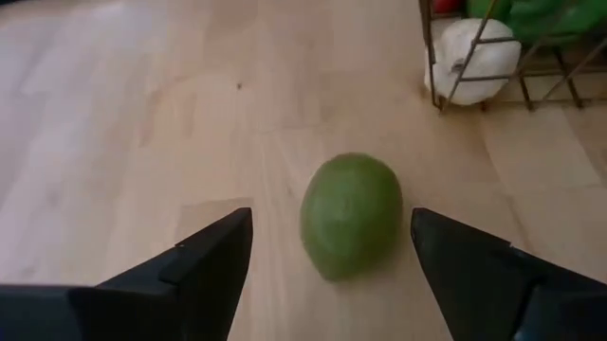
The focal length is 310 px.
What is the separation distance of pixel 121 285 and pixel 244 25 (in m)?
0.27

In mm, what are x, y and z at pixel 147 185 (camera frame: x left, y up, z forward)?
(110, -8, 213)

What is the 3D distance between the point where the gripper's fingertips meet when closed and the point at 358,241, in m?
0.03

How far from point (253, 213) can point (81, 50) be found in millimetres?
276

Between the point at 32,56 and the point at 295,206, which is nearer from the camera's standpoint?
the point at 295,206

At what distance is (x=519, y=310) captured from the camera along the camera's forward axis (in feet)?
0.20

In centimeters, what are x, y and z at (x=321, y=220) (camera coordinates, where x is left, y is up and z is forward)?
(-0.7, -2.1, 13.8)

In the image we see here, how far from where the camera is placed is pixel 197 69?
0.26 metres

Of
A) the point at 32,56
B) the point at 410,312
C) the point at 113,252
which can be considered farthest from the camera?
the point at 32,56

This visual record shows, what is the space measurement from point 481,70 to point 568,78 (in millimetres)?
68

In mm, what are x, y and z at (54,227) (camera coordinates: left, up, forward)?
(174, -38, 210)

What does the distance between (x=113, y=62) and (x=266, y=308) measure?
274 millimetres

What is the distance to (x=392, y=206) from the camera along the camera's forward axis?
5.43 inches

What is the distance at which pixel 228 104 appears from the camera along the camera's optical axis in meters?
0.23

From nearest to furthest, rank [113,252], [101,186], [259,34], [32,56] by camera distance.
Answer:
1. [113,252]
2. [101,186]
3. [259,34]
4. [32,56]

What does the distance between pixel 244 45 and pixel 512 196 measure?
230 mm

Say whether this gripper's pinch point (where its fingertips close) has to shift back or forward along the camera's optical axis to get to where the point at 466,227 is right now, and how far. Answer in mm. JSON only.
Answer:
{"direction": "back", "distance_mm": 23}

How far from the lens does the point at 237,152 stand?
8.33 inches

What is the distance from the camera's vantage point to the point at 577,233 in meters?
0.15

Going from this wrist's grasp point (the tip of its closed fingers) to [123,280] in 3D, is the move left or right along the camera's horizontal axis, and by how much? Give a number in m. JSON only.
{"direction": "left", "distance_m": 0.047}

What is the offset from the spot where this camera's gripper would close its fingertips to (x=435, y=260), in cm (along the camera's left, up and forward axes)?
(-3.0, -0.8, -1.5)

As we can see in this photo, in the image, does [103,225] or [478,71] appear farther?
[103,225]

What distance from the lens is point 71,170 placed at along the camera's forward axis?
233mm

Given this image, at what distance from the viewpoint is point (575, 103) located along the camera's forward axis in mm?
184

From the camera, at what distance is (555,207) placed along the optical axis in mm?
158

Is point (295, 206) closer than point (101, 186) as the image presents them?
Yes

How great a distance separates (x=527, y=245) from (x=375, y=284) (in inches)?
3.10
